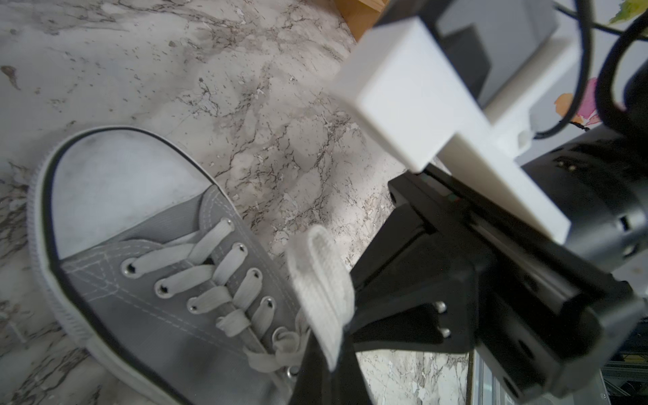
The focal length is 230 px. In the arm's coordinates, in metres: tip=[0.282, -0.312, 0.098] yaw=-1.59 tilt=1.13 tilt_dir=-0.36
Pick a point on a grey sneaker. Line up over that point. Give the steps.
Grey sneaker: at (167, 291)
Going straight down, the gripper lands at: (293, 338)
Gap right in the image ~ -0.059 m
Gap up in the image ~ 0.018 m
Image right, in the arm's axes = (cos(yaw), sin(yaw)) = (cos(-1.59), sin(-1.59)) = (-0.019, -1.000)
Image up, in the arm's axes = (-sin(yaw), cos(yaw)) = (1.000, -0.019)
Move = gap right * image right + gap up * image up = -0.059 * (-0.019, -1.000) + 0.018 * (1.000, -0.019) = (0.019, 0.059) m
Goal = tip + move = (0.282, -0.312) + (0.019, 0.059) = (0.301, -0.253) m
Length of the move = sqrt(0.019**2 + 0.059**2) = 0.062 m
Lined up before moving (within 0.02 m)? 0.062 >= 0.02, so no
